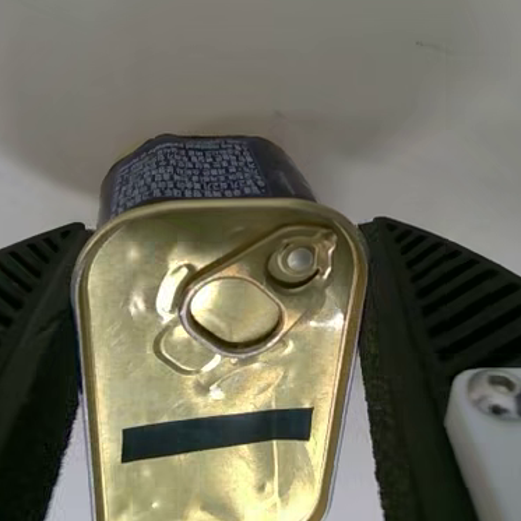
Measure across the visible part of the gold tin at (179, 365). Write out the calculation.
Physical size ≈ 5.4 cm
Edge pixels: (83, 365), (351, 365)
Apparent size = 351 - 83 = 268 px
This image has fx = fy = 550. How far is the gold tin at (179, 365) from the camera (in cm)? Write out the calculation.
Depth = focal length * physical size / apparent size = 550 * 5.4 / 268 = 11.1 cm
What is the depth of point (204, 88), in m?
0.144
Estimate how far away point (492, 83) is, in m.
0.157
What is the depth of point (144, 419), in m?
0.108
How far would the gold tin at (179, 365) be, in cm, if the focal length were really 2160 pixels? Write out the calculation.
Depth = focal length * physical size / apparent size = 2160 * 5.4 / 268 = 43.5 cm
